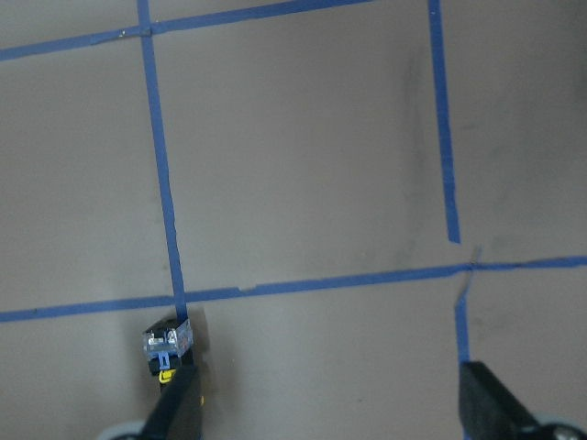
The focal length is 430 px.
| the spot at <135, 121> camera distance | 15 in |
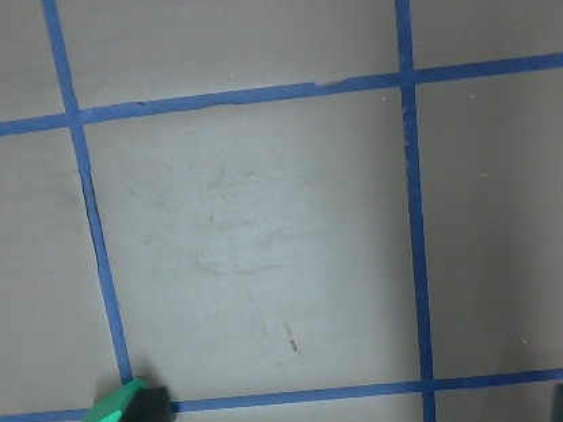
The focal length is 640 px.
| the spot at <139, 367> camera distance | 20 in |
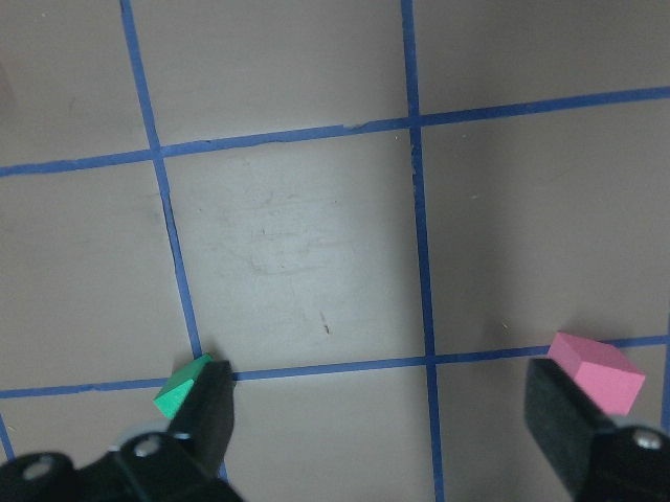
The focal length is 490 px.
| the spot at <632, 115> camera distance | 17 in |
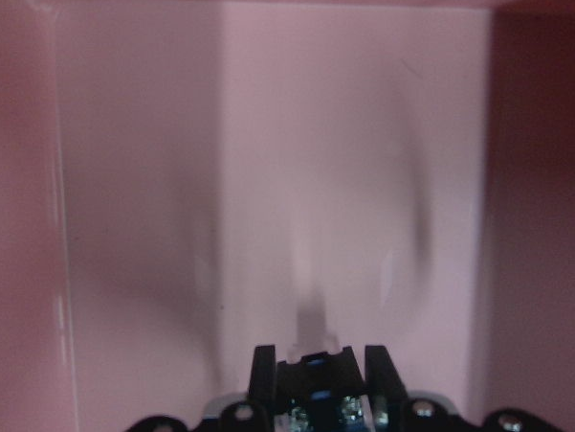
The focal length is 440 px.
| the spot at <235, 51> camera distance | 6 in |
